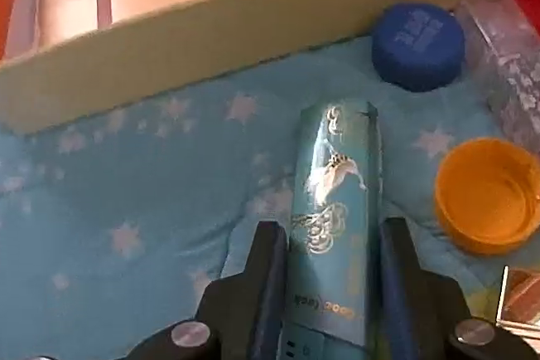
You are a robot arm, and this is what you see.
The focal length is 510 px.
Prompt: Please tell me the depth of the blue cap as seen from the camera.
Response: It's about 6.0 in away.

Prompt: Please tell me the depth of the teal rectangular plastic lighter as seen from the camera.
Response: It's about 4.0 in away.

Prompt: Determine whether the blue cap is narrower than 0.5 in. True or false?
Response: false

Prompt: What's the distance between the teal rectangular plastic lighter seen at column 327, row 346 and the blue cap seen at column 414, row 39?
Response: Looks like 3.6 in.

